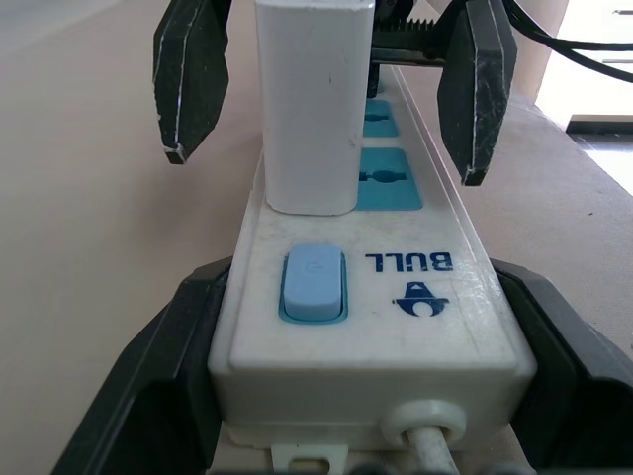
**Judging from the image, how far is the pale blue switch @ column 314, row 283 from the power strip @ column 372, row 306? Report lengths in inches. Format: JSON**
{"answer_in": 0.5}

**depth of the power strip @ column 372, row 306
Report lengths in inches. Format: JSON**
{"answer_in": 3.0}

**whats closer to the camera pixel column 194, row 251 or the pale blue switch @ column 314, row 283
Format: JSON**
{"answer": "pale blue switch @ column 314, row 283"}

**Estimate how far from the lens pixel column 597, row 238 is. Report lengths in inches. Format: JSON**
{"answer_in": 5.6}

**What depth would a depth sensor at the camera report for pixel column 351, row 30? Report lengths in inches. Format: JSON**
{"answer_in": 2.8}

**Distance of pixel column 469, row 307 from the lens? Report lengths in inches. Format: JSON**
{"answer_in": 2.9}

